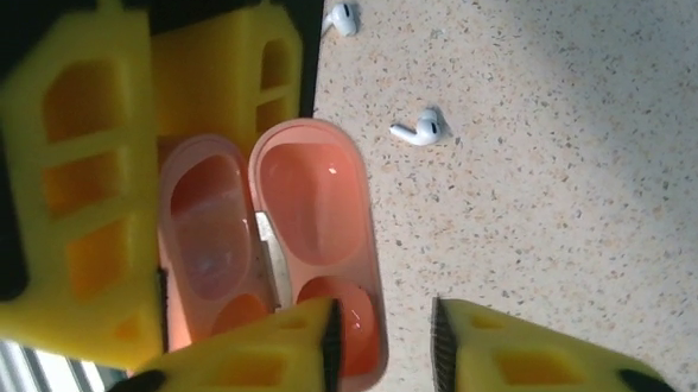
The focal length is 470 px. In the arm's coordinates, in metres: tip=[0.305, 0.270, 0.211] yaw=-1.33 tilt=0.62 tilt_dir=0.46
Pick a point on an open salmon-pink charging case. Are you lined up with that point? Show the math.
Open salmon-pink charging case: at (311, 216)
Going straight down, the gripper lands at: (388, 321)
Offset right in the image ≈ -0.011 m
Offset up in the image ≈ 0.021 m
Image right, in the arm's axes = (cos(yaw), sin(yaw)) = (cos(-1.33), sin(-1.33)) = (0.238, -0.971)
Image up, in the arm's axes = (-sin(yaw), cos(yaw)) = (0.971, 0.238)
Move = offset right × image right + offset up × image up = -0.011 × (0.238, -0.971) + 0.021 × (0.971, 0.238) = (0.018, 0.016) m
Target = tip + move = (0.305, 0.270) + (0.018, 0.016) = (0.323, 0.286) m
Distance to move = √(0.018² + 0.016²) = 0.024 m
Lined up (within 0.02 m)? 0.024 ≥ 0.02, so no
